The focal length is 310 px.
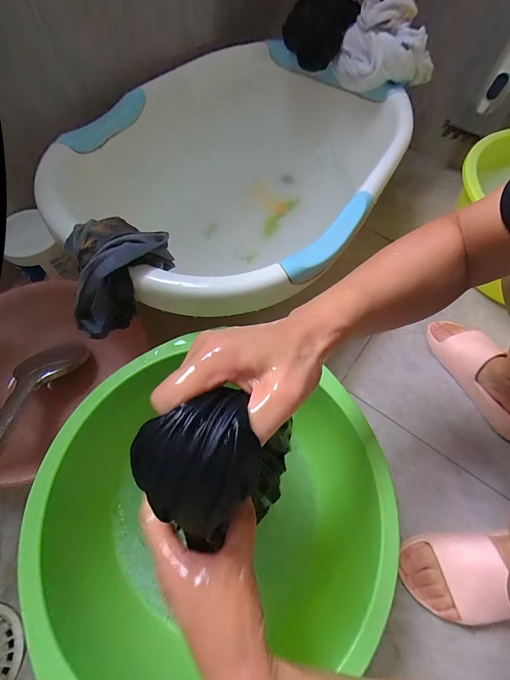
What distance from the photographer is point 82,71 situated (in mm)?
591

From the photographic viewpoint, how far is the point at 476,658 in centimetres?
39.9

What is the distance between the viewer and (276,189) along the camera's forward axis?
73.6 centimetres

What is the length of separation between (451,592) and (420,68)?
0.930 metres

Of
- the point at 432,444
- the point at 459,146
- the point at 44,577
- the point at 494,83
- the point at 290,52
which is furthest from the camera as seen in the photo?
the point at 459,146

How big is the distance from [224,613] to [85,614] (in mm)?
200

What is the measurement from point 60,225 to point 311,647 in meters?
0.583

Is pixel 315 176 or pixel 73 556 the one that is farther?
pixel 315 176

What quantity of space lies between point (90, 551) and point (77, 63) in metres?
0.800

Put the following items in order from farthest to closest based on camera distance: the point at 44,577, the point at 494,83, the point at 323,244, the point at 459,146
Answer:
1. the point at 459,146
2. the point at 494,83
3. the point at 323,244
4. the point at 44,577

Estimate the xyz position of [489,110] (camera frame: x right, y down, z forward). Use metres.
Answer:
(0.587, -0.576, 0.772)

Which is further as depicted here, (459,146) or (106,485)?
(459,146)

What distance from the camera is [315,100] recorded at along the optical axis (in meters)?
0.714

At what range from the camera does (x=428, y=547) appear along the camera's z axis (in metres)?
0.435

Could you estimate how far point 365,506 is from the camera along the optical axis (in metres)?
0.411

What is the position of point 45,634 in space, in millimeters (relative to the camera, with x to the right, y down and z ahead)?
(-182, 256, 268)

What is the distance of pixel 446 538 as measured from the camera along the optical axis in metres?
0.439

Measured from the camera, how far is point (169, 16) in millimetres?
709

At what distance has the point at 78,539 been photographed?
12.91 inches

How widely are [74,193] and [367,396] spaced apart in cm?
64.4

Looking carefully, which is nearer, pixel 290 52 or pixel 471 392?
pixel 471 392

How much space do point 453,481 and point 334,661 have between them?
0.323 m

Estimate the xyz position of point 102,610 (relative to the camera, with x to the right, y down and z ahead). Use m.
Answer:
(-0.150, 0.267, 0.304)
